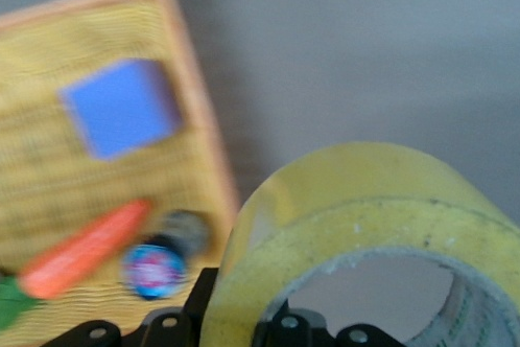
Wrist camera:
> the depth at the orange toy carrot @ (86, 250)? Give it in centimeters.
Around 37.0 cm.
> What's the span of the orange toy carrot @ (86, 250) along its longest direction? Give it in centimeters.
Around 13.6 cm.
